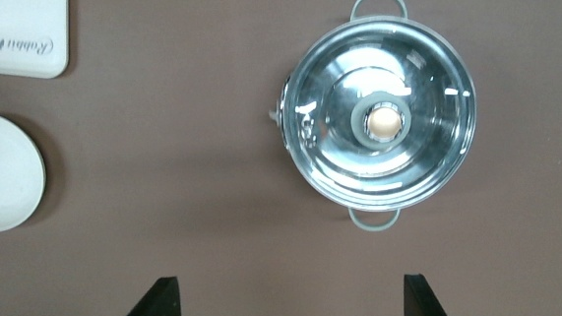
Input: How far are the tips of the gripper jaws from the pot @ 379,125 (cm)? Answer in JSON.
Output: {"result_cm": 28.4}
